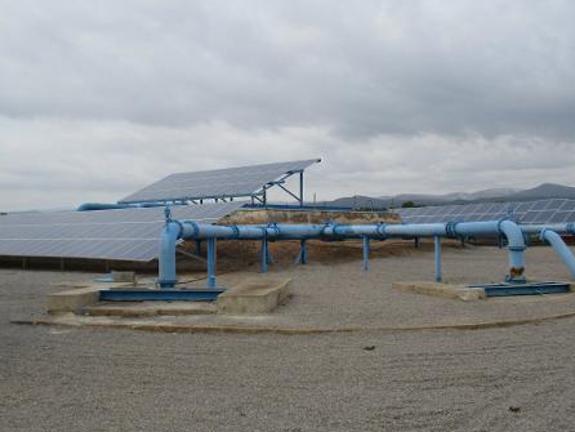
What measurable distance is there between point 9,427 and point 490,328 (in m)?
6.95

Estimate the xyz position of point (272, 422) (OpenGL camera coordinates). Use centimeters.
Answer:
(-13, -182, -531)

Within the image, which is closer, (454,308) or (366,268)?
(454,308)

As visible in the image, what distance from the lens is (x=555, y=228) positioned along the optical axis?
2120 cm

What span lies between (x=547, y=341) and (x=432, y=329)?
165 centimetres

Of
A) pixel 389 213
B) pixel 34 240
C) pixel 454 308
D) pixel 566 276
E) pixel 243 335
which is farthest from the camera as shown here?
pixel 389 213

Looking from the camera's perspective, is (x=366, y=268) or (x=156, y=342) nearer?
(x=156, y=342)

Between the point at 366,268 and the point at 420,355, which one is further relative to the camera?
the point at 366,268

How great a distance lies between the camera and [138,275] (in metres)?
18.8

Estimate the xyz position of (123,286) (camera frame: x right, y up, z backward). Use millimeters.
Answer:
(-3554, -1537, -13059)

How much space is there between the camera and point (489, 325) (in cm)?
945

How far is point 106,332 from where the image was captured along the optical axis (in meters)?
9.72

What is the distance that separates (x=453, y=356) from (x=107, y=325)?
5.63 m

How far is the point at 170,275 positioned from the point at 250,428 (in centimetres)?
814

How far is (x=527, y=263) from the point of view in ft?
67.7

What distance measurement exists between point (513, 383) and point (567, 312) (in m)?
4.67

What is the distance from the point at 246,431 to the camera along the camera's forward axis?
509 centimetres

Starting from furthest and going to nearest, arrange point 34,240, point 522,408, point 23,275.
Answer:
point 34,240 > point 23,275 > point 522,408

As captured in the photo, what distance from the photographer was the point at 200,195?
2924 centimetres

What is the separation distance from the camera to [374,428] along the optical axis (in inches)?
201

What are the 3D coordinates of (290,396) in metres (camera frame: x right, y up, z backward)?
(0.03, -1.81, -6.06)

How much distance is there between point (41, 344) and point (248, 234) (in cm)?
1008

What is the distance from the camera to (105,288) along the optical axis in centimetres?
1265
